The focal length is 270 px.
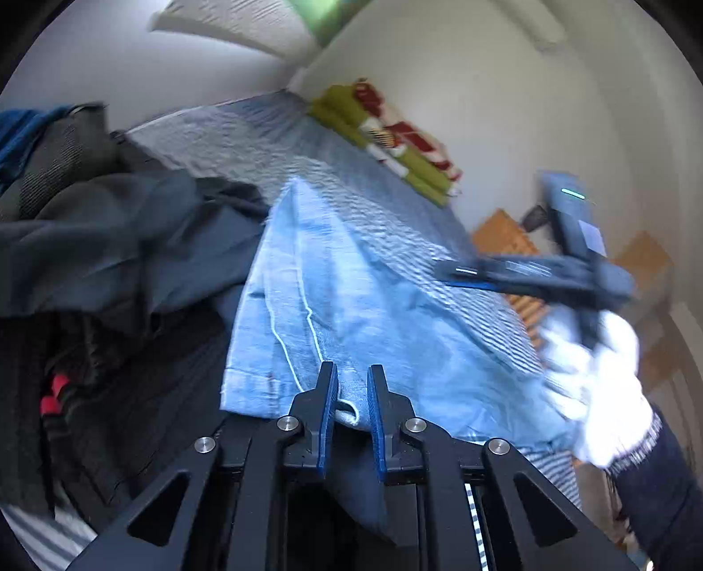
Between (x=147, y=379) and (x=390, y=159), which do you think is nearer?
(x=147, y=379)

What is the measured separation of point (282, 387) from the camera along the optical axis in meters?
0.136

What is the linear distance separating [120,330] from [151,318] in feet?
0.081

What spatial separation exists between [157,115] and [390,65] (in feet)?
4.724

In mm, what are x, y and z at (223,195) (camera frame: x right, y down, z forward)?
(-153, -110, 289)

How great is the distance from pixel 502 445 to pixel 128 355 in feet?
0.624

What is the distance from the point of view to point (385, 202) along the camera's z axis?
84.8 cm

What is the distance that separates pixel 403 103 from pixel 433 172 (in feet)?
1.820

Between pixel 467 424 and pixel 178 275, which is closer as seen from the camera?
pixel 178 275

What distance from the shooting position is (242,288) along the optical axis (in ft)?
0.601

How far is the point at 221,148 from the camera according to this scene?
1.467 feet

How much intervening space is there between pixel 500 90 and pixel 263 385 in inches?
79.86

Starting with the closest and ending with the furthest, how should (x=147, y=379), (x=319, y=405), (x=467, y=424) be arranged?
(x=319, y=405)
(x=147, y=379)
(x=467, y=424)

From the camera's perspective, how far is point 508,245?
49.97 inches

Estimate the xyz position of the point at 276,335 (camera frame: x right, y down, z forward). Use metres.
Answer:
(-0.044, 0.029, 0.154)

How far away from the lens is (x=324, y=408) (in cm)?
8.5

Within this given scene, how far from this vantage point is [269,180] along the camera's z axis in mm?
482

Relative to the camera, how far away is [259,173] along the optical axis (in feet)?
1.556

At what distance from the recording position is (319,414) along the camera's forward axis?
81 millimetres

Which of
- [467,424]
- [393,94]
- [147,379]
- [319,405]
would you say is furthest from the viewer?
[393,94]

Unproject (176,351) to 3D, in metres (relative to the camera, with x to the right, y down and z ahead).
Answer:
(-0.114, 0.042, 0.147)

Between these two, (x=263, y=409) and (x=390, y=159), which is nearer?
(x=263, y=409)

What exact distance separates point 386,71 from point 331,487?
1810 mm
